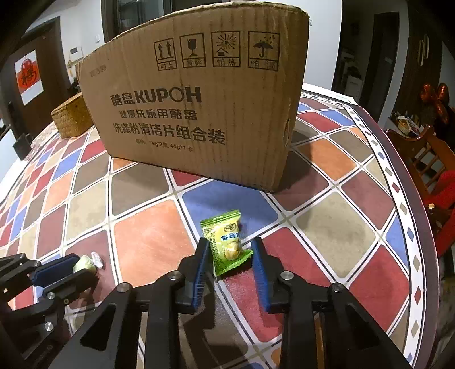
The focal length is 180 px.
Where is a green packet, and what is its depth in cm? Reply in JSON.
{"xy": [220, 230], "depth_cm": 12.2}
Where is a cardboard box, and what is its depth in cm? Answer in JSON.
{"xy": [195, 90], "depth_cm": 10.2}
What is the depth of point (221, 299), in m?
0.10
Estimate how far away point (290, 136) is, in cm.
11.1
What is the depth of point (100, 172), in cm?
19.3
